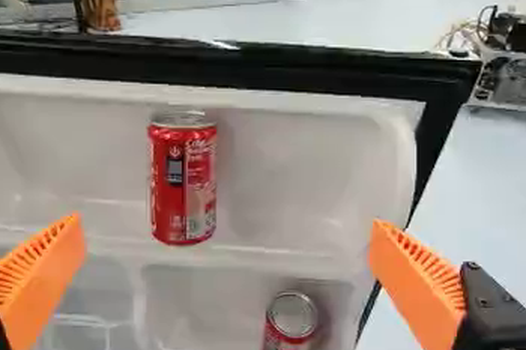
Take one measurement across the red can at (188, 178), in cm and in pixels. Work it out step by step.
True size: about 4.9 cm
Opposite edges: (151, 178), (214, 178)
Apparent size = 214 - 151 = 63 px
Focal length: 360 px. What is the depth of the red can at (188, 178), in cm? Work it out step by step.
Depth = focal length * true size / apparent size = 360 * 4.9 / 63 = 28.0 cm
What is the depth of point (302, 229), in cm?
35.6
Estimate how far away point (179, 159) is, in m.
0.27
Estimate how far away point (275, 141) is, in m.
0.31
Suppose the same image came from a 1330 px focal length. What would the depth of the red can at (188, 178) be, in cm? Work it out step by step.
Depth = focal length * true size / apparent size = 1330 * 4.9 / 63 = 103.4 cm
